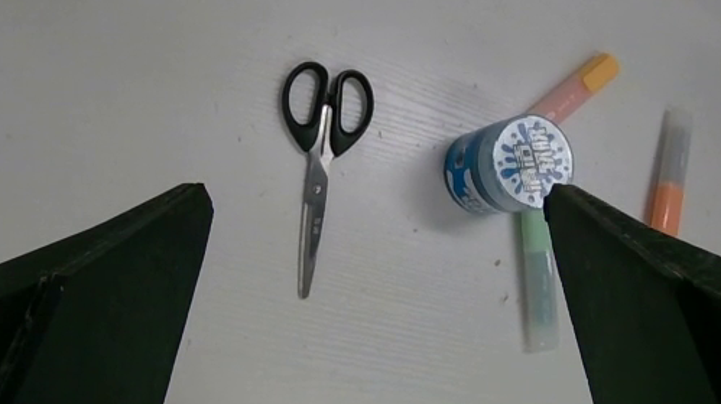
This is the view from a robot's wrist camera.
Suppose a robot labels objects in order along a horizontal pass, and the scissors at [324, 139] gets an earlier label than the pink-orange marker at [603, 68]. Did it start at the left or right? left
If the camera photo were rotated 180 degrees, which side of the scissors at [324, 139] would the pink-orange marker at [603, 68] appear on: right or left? left
